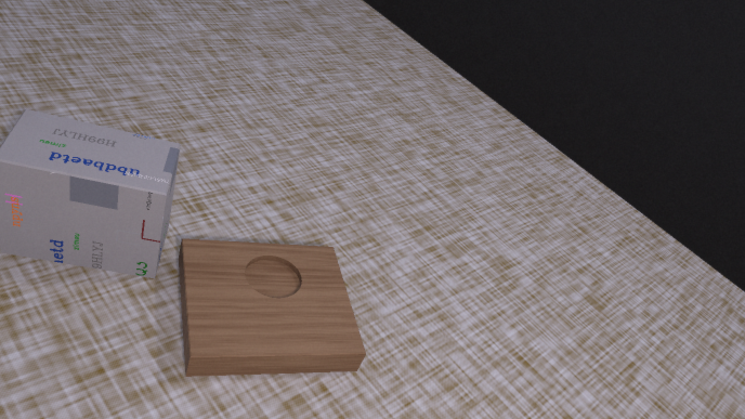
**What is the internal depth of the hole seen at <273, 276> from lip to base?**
0.004 metres.

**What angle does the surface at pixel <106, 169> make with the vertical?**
90 degrees.

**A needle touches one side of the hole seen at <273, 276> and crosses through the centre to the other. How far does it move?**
0.031 metres.

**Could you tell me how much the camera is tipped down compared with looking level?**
36 degrees.

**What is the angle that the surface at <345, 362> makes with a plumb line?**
0 degrees.

